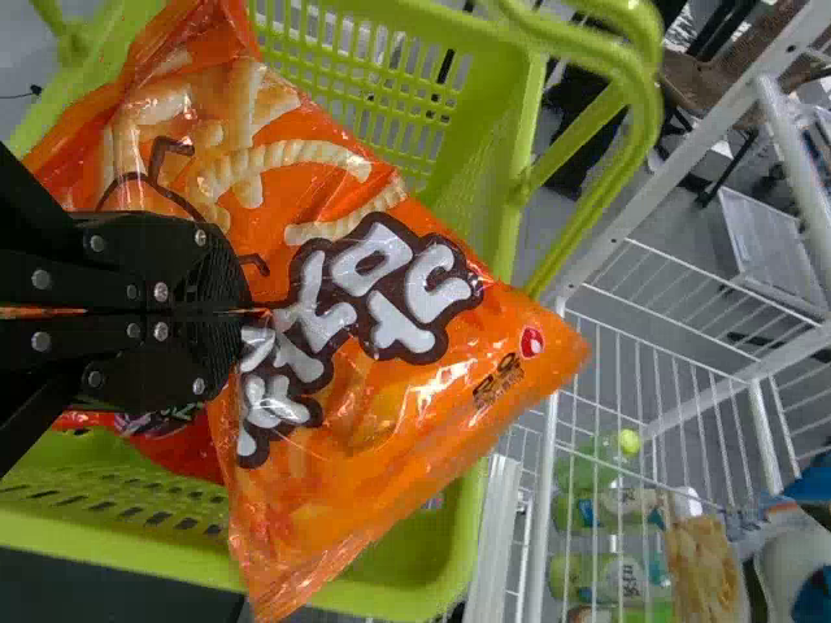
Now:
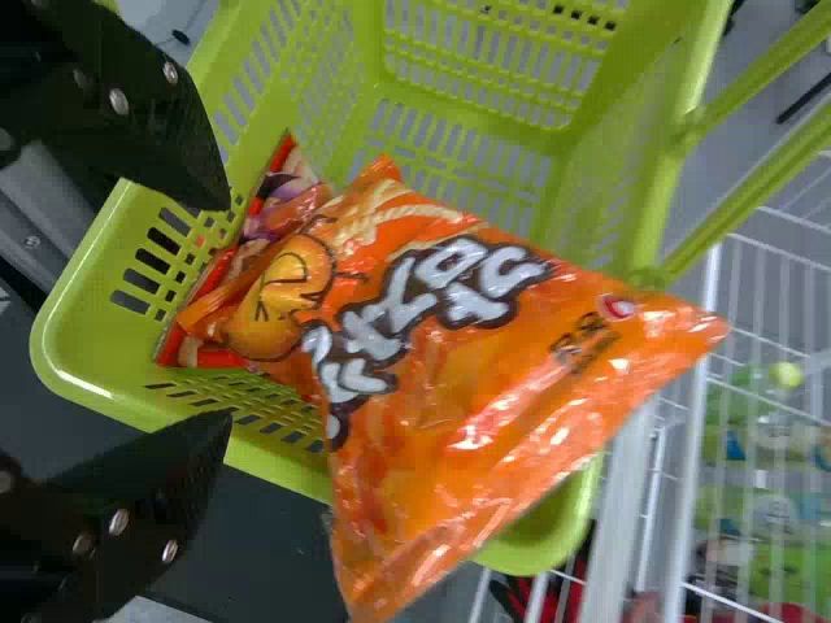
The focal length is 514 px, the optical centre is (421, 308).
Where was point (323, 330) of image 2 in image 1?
moved
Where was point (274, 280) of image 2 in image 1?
moved
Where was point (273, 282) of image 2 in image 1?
moved
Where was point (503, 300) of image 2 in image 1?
moved
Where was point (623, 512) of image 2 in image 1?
[491, 588]
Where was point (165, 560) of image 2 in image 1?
on the gripper
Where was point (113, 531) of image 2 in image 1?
on the gripper
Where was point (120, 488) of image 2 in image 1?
on the gripper
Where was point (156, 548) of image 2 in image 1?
on the gripper
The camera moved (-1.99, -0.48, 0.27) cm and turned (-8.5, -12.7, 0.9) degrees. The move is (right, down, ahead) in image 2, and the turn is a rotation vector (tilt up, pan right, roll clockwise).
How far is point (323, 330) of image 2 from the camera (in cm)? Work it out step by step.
Match in image 1: it moved, so can't triangulate
Depth by eye: about 22.9 cm
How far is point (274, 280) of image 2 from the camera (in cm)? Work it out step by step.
Match in image 1: it moved, so can't triangulate
Depth by eye: about 25.3 cm
